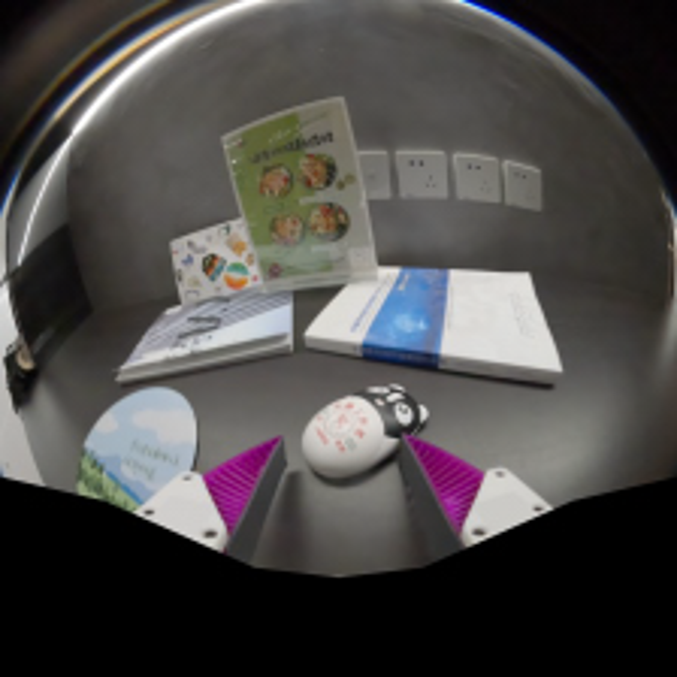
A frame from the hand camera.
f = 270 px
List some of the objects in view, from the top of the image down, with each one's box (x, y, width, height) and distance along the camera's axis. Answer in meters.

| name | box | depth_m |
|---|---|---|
| green menu sign | [224, 100, 154, 190] | 0.353 |
| white wall socket | [396, 151, 51, 48] | 0.373 |
| white wall socket | [360, 151, 33, 48] | 0.379 |
| white wall socket | [453, 154, 49, 48] | 0.351 |
| white wall socket | [502, 160, 42, 52] | 0.331 |
| white and blue book | [305, 266, 257, 118] | 0.300 |
| white and blue book | [115, 290, 178, 94] | 0.368 |
| white panda computer mouse | [302, 384, 127, 97] | 0.163 |

